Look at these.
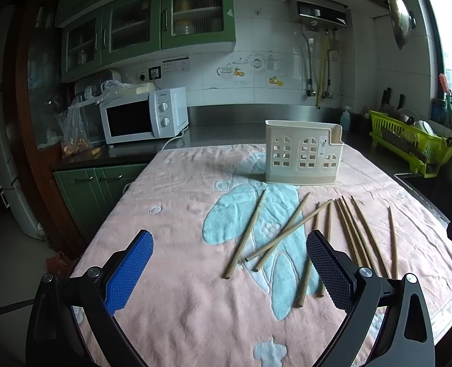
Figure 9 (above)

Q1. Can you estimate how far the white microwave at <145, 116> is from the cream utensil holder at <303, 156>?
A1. Around 30.3 inches, point to point.

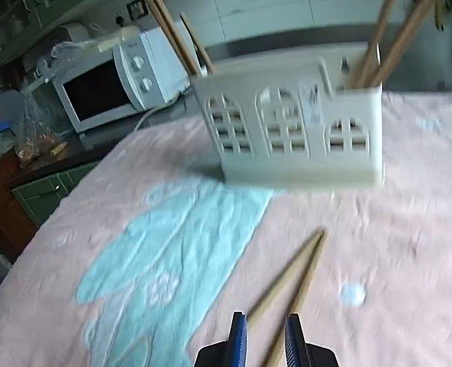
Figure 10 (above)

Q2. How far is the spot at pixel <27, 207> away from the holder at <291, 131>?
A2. Looks like 49.7 inches.

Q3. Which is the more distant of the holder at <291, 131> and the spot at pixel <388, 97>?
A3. The spot at pixel <388, 97>, by depth.

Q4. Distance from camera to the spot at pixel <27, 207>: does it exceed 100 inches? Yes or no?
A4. No

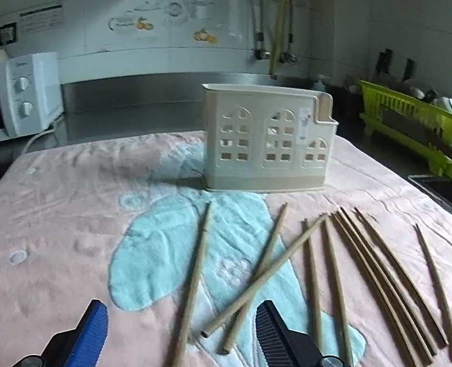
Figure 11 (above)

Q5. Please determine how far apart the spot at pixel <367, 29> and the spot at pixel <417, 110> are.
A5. Straight line: 26.5 inches.

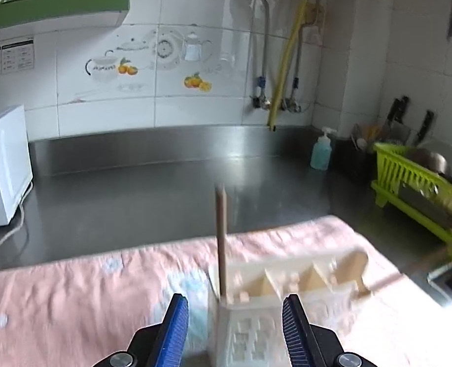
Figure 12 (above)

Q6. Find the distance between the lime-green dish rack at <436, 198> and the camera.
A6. 25.9 inches from the camera.

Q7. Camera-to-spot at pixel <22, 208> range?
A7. I'd estimate 26.6 inches.

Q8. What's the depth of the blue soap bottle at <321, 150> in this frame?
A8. About 43.3 inches.

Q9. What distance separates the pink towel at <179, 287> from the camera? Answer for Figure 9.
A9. 8.8 inches.

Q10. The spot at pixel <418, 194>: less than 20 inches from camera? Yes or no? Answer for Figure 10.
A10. Yes

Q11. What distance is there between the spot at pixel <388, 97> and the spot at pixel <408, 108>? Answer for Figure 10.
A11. It comes to 2.5 inches.

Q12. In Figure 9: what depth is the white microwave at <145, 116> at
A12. About 33.0 inches.

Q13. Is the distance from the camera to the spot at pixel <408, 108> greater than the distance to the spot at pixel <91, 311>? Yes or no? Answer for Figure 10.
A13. Yes

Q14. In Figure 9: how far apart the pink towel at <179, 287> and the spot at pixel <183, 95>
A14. Just about 40.7 inches.

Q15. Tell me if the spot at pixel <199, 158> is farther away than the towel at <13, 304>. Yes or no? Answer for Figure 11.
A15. Yes

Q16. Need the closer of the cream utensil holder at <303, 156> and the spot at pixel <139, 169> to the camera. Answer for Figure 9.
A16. Closer: the cream utensil holder at <303, 156>

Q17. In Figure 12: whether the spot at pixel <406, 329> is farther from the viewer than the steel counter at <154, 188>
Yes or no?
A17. No

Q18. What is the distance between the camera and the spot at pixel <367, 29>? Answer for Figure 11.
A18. Roughly 44.4 inches.

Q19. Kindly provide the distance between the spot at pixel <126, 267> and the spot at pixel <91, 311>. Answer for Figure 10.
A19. It comes to 2.5 inches.

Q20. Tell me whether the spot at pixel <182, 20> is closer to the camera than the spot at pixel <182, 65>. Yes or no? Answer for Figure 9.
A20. Yes

